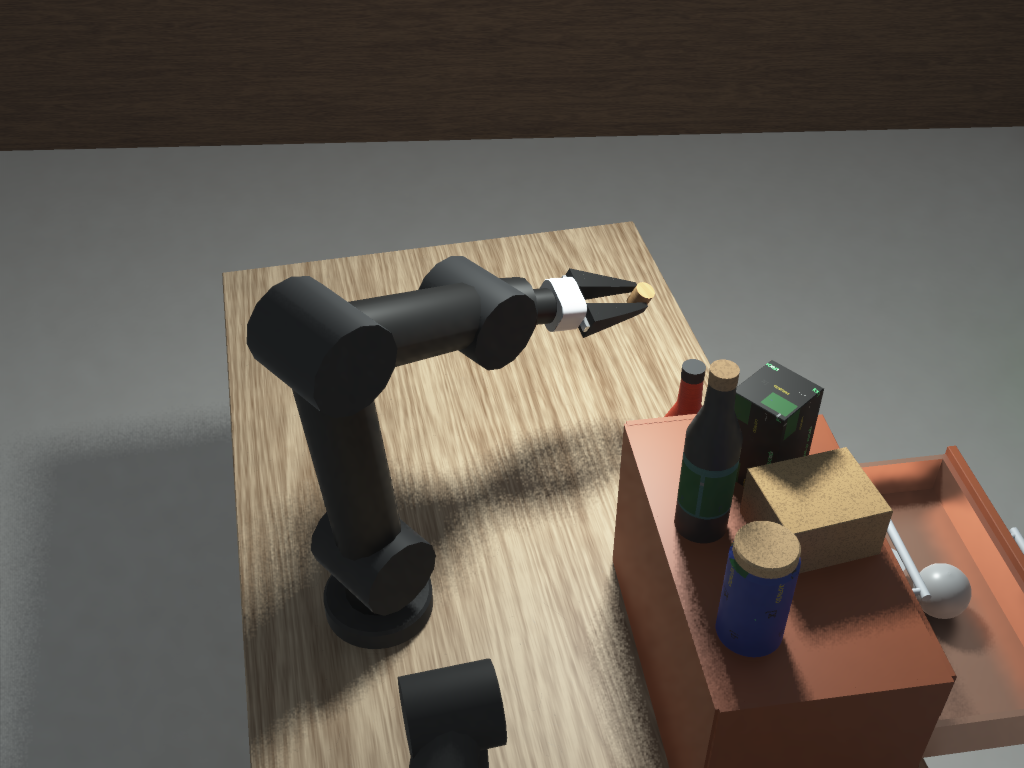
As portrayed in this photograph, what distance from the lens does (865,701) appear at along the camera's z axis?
1.165 metres

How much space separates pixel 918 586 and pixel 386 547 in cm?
62.2

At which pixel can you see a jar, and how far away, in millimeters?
(758, 588), 1111 millimeters

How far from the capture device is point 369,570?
141.8cm

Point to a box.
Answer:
(820,506)

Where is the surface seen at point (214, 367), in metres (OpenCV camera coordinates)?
(-0.810, -0.045, 3.169)

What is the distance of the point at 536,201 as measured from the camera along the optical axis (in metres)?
3.796

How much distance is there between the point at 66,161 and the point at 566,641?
3143 millimetres

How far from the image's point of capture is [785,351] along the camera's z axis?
3.217 meters

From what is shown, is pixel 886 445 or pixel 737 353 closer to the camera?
pixel 886 445

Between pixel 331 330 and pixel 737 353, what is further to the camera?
pixel 737 353

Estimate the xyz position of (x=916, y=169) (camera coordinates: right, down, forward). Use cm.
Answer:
(137.1, -72.7, 394.4)

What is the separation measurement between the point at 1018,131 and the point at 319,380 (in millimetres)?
3689

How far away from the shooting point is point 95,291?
3430 millimetres

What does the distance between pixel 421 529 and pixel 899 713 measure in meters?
0.719

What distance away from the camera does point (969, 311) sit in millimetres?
3352

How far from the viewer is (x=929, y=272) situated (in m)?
3.497

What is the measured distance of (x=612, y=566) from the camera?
1611mm

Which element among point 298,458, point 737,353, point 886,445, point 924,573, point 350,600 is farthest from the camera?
point 737,353
